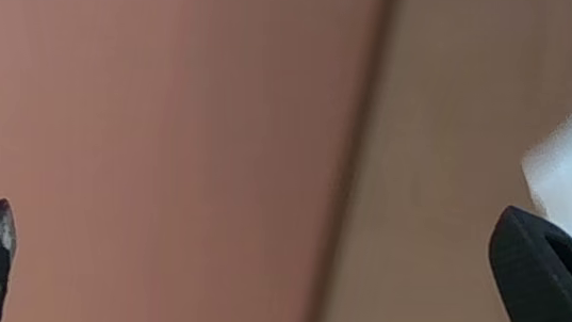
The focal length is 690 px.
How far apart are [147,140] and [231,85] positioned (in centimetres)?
17.6

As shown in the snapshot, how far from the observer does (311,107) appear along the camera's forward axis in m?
1.169

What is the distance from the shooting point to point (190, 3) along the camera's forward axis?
3.250ft

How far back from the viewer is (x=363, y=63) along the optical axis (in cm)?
126.7

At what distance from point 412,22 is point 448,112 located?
20.0 centimetres

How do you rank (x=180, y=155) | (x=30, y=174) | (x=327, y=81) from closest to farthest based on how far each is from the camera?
1. (x=30, y=174)
2. (x=180, y=155)
3. (x=327, y=81)

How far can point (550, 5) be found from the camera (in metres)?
1.136

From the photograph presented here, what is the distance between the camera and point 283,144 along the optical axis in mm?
1122

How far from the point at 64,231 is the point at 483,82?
0.696 metres

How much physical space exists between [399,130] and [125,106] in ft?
1.697

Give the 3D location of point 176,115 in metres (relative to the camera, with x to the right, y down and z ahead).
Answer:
(-0.152, -0.062, 0.966)

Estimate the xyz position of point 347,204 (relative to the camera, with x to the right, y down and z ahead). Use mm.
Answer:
(106, 78, 1229)

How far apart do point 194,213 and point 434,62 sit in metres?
0.506

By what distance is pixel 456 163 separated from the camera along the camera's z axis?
1.136 metres

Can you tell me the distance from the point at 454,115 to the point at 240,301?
0.455m

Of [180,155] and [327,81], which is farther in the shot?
[327,81]

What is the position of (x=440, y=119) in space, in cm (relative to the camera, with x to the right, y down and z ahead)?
(24.7, -6.2, 118.2)

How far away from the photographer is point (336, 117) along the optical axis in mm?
1214

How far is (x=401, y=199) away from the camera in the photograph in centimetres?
117.9

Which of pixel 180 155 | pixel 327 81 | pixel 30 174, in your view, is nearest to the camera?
pixel 30 174

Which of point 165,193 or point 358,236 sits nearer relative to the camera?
point 165,193

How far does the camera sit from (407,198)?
117.4 cm
